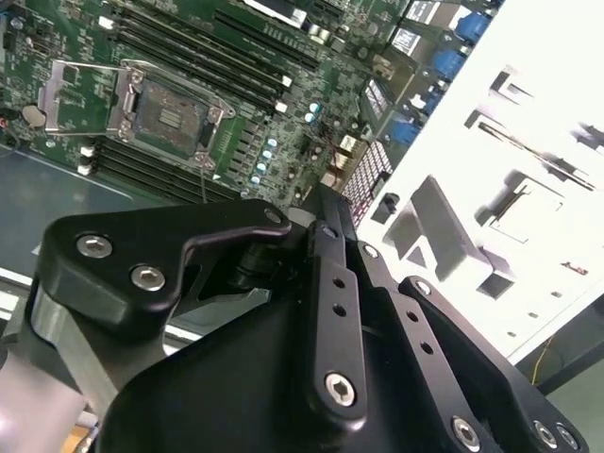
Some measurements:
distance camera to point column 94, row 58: 313 millimeters
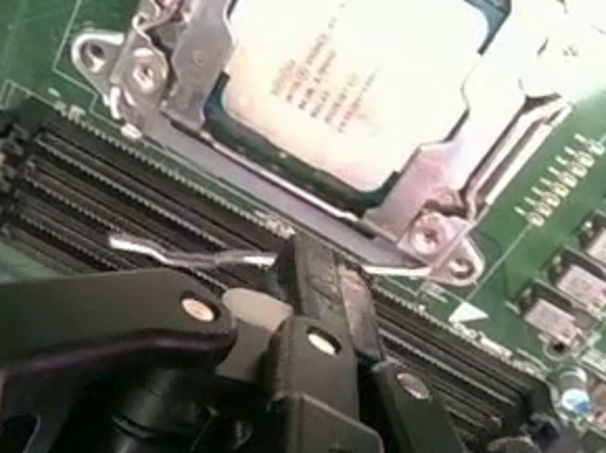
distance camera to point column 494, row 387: 206 millimeters
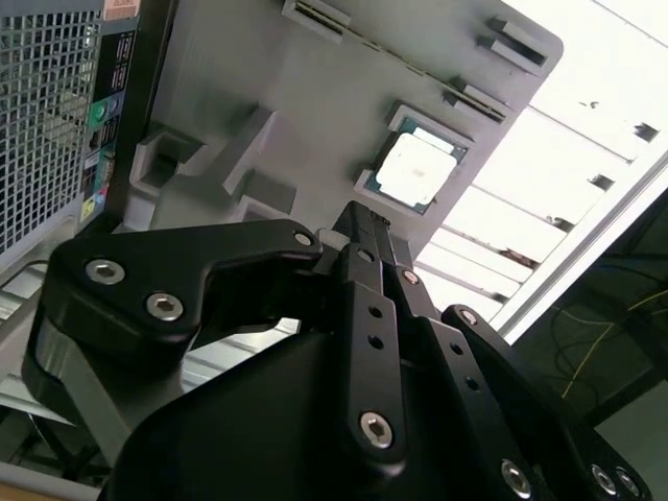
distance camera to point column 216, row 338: 103 millimeters
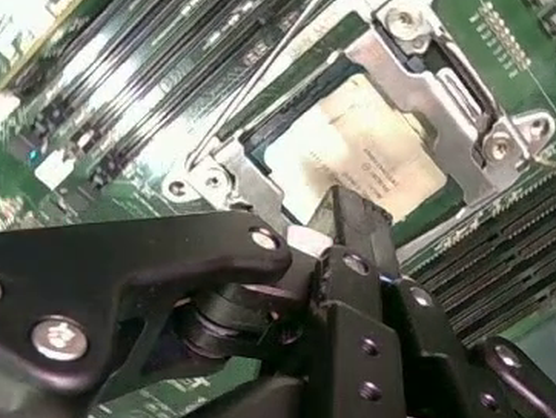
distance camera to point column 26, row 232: 88 millimeters
